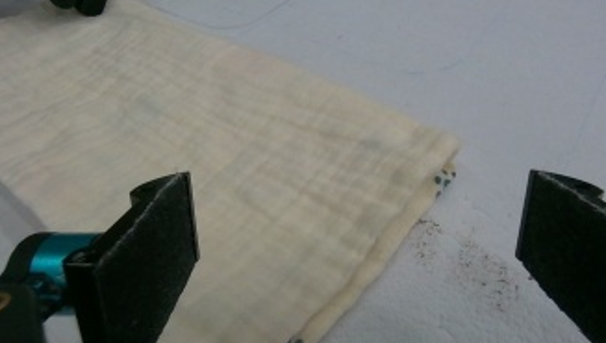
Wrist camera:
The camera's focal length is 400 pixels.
the surface at x=367, y=223 camera depth (cm) ... 16.6
viewer distance to the surface at x=169, y=258 (cm) ... 8.8
distance camera to the surface at x=158, y=67 (cm) ... 24.7
the surface at x=143, y=180 depth value (cm) ... 18.8
distance the surface at x=158, y=67 to the surface at x=367, y=223 (cm) ... 16.4
depth order the surface at x=115, y=306 vs the surface at x=542, y=173 - farther ... surface at x=542, y=173
the surface at x=432, y=256 range from camera (cm) ... 15.4
